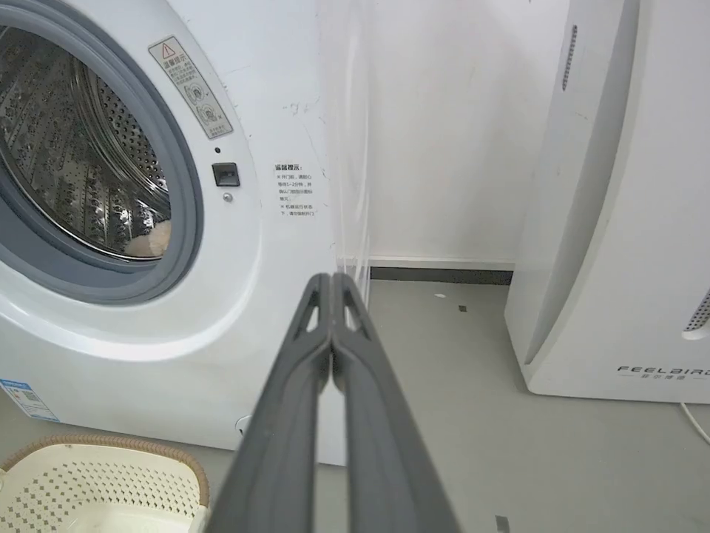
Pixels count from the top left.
In this photo, of the spot at (x=195, y=139) and the spot at (x=38, y=239), the one closer to the camera is the spot at (x=195, y=139).
The distance of the spot at (x=195, y=139) from the spot at (x=38, y=239) is about thirty-four centimetres.
The spot at (x=556, y=384) appears at a camera distance of sixty-five centimetres.
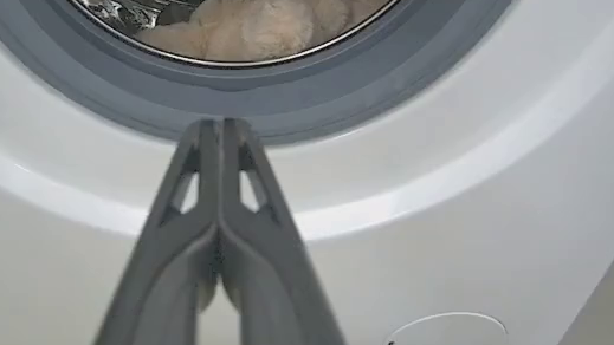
In this photo, of the spot at (x=75, y=307) and the spot at (x=593, y=153), the one closer to the camera is the spot at (x=593, y=153).
The distance of the spot at (x=579, y=151) from the spot at (x=14, y=246) is about forty-one centimetres.
The spot at (x=579, y=151) appears at a camera distance of forty-two centimetres.
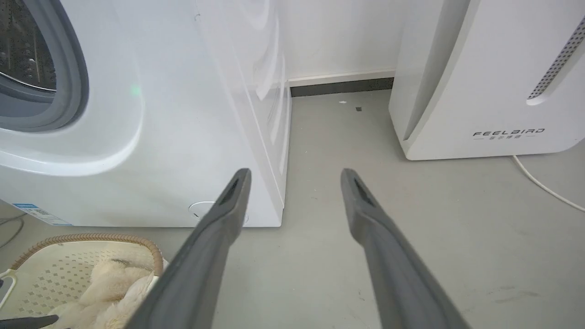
In this photo, of the spot at (x=521, y=315) and the spot at (x=478, y=224), the one closer to the camera is the spot at (x=521, y=315).
The distance of the spot at (x=242, y=310) from the spot at (x=147, y=77) is about forty-one centimetres.
The spot at (x=147, y=77) appears at a camera distance of twenty-one centimetres.
